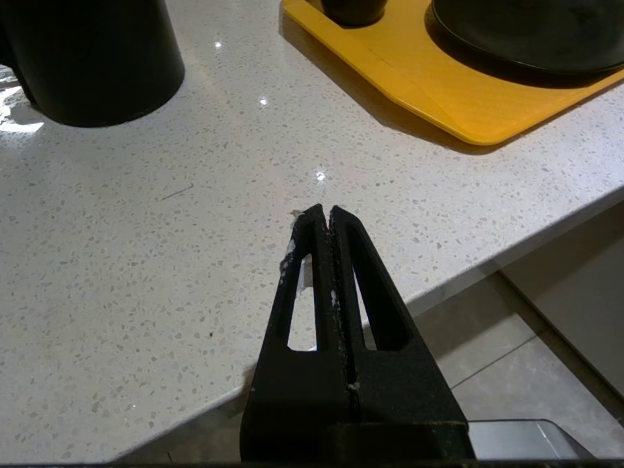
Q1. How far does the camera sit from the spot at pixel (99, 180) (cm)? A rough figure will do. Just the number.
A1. 31

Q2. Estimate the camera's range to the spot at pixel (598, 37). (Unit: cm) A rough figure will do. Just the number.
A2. 42

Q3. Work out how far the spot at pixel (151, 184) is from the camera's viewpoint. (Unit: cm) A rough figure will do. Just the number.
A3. 31

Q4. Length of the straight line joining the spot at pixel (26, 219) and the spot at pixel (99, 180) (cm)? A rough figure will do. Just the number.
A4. 6

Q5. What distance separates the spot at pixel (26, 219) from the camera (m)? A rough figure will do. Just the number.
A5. 0.29

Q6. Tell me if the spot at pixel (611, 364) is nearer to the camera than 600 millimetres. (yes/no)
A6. no

